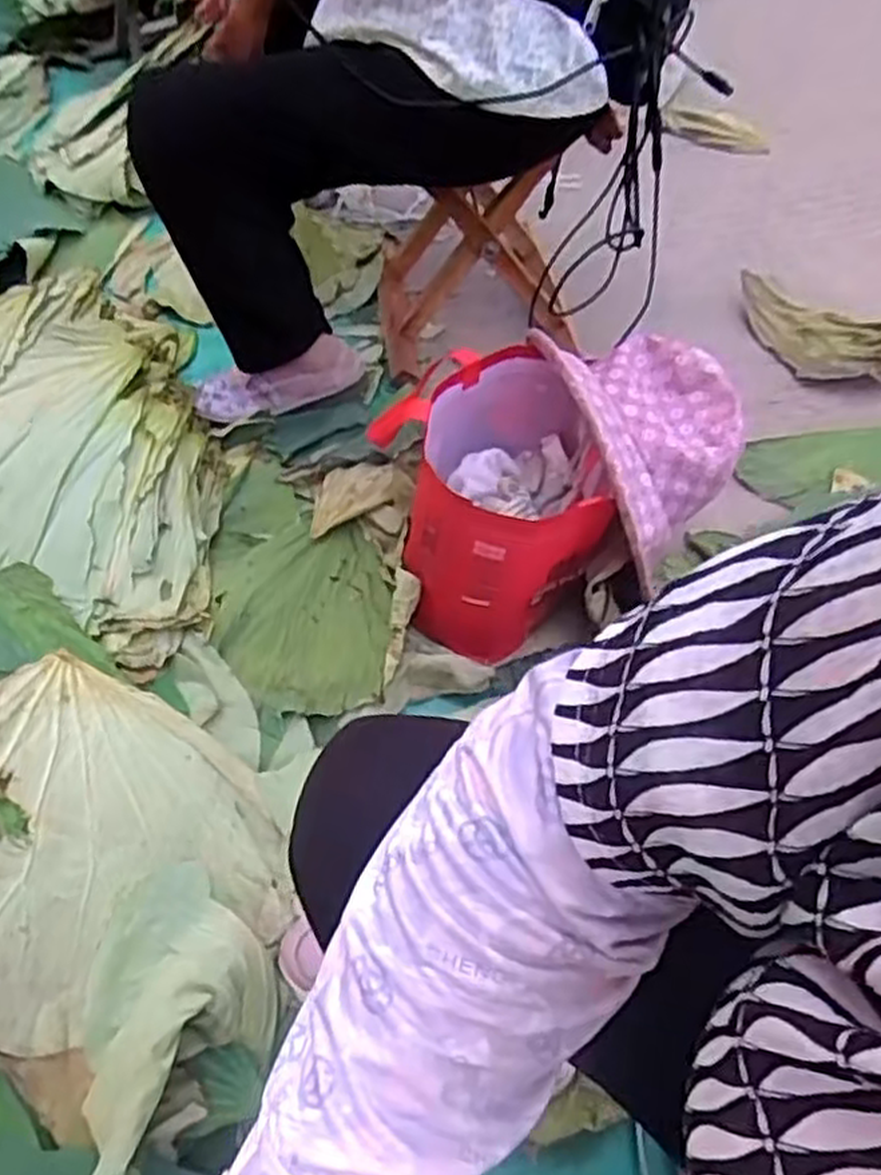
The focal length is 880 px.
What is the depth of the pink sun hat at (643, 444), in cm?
84.1
